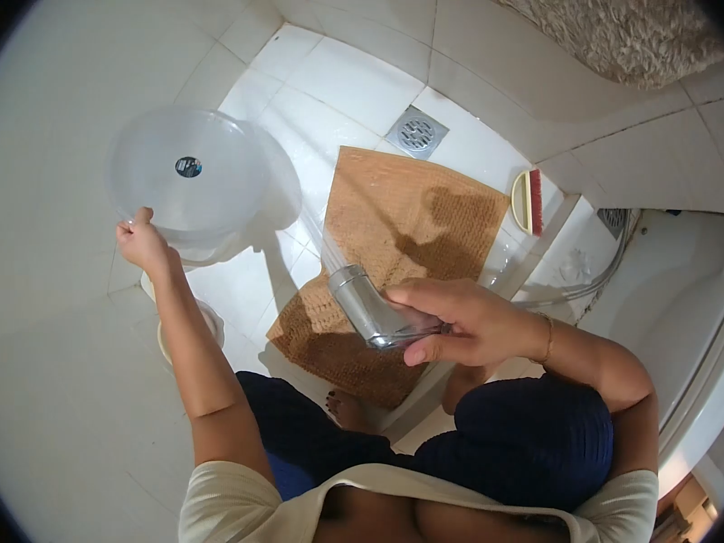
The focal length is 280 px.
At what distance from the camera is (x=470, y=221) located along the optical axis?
21.26 inches

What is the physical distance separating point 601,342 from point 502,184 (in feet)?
1.421

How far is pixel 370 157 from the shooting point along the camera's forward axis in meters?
0.552

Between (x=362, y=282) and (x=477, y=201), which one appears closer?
(x=362, y=282)

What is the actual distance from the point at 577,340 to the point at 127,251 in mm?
522

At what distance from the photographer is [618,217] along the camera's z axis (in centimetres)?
45.7

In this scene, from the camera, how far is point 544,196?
0.505 metres

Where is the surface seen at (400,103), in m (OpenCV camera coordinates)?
(0.083, -0.368, 0.528)

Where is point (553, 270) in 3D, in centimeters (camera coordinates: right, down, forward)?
(39.4, -0.3, 47.5)

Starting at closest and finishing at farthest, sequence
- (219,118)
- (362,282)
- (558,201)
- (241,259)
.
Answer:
(362,282)
(219,118)
(558,201)
(241,259)

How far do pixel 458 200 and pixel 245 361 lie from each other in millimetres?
663

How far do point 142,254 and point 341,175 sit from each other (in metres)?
0.424

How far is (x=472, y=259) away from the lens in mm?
547

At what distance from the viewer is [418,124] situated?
531 mm

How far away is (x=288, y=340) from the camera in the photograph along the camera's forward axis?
0.645 metres

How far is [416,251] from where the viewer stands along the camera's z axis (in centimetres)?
57.0

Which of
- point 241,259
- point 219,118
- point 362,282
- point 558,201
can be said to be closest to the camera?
point 362,282

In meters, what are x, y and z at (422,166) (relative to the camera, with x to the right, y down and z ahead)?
(0.123, -0.214, 0.528)

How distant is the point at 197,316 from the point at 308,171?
15.95 inches

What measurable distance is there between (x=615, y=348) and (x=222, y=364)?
448mm

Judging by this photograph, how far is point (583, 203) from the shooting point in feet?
1.442

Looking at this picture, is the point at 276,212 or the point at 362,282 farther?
the point at 276,212

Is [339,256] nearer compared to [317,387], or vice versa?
[339,256]
